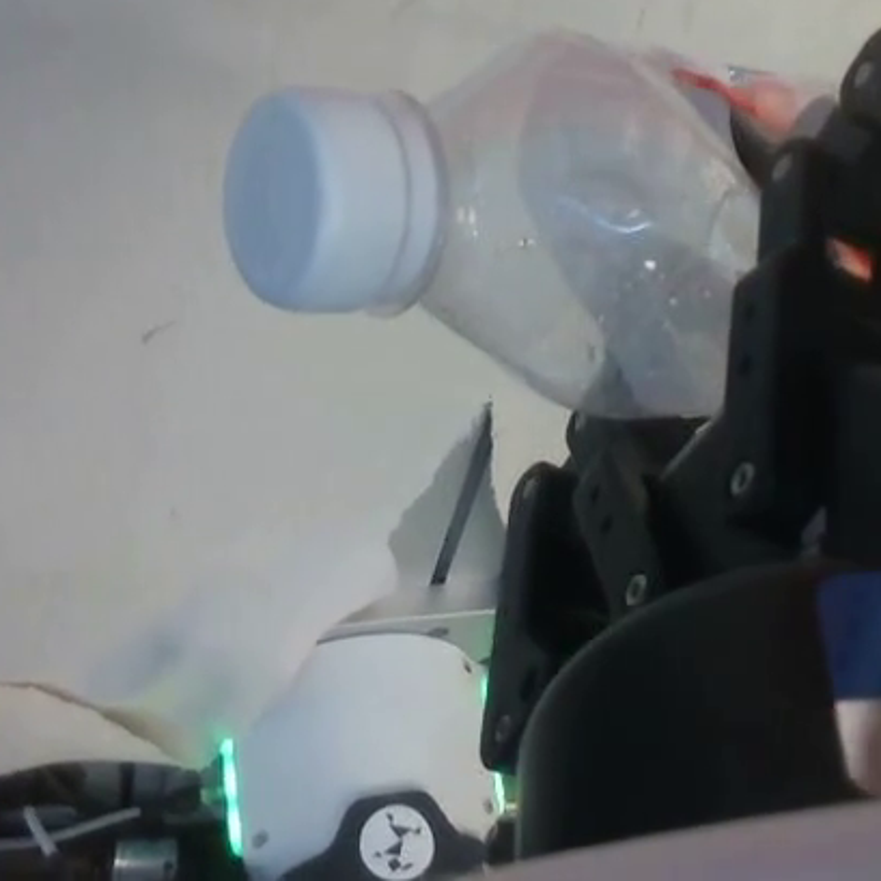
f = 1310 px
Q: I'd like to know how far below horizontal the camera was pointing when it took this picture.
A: 36°
